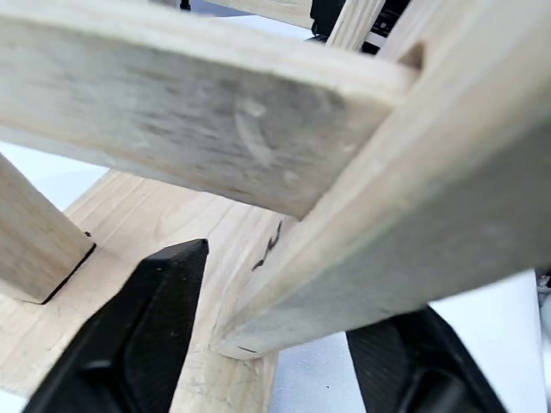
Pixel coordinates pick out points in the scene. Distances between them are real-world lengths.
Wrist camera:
**Give me the direct distance from point (116,255) to point (399,132).**
About 14.4 cm.

**If I'm looking through this camera, how far away is point (349,314)?**
It's roughly 5.8 cm from the lens.

**Camera-to-point (214,221) range?**
16.6 cm from the camera.

**Where along the depth axis is point (201,385), counting from the camera?**
Roughly 10.4 cm.

**By what amount is point (15,292) deeper than point (399,132)?**
8.0 cm.

**Need depth of point (116,255) from the camera.**
Close to 13.6 cm.

**Report the point-to-point distance between point (33,328) and point (15,292).**
I get 2.0 cm.

